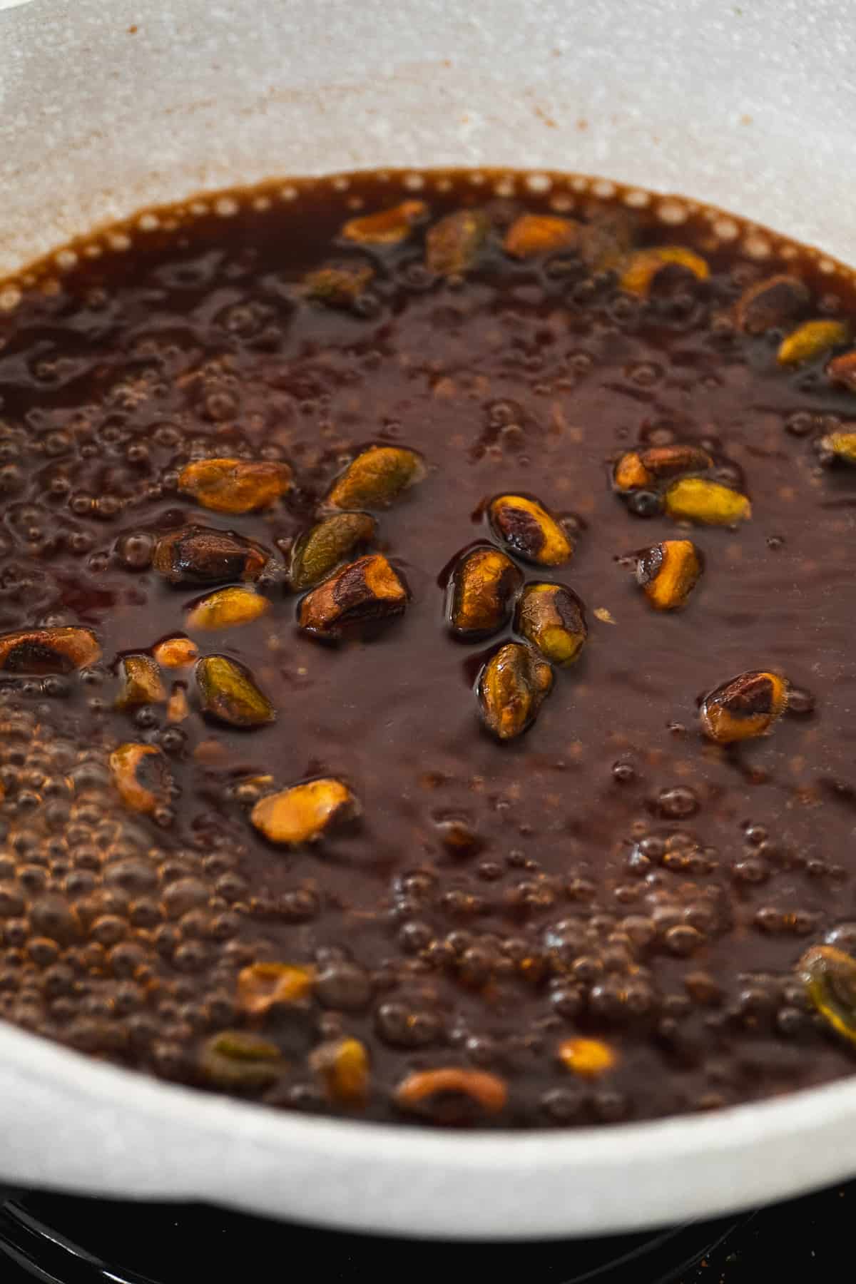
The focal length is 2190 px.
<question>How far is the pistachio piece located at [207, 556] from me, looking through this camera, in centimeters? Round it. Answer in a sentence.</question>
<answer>The camera is separated from the pistachio piece located at [207, 556] by 32 cm.</answer>
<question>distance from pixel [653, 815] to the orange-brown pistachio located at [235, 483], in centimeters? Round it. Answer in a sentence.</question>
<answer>The vector from pixel [653, 815] to the orange-brown pistachio located at [235, 483] has a length of 8 cm.</answer>
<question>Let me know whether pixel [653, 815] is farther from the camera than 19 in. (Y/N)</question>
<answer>N</answer>
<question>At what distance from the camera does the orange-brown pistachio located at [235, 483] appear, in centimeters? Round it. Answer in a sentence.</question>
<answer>The camera is separated from the orange-brown pistachio located at [235, 483] by 34 cm.</answer>
